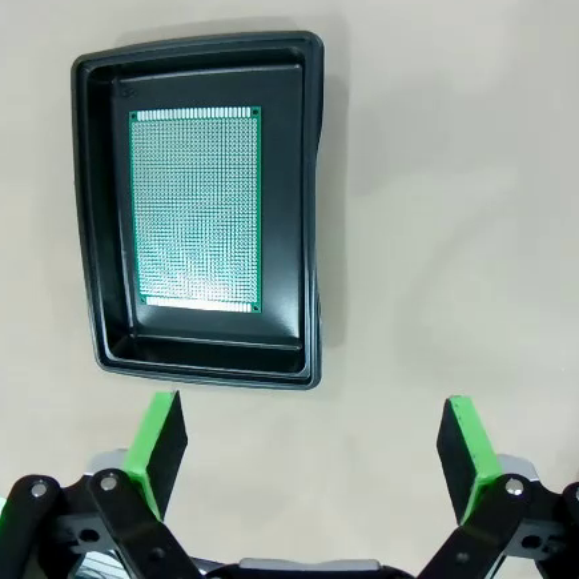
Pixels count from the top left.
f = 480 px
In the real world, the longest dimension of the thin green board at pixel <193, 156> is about 12.0 cm.
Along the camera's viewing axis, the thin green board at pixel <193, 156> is 26.2 cm out.
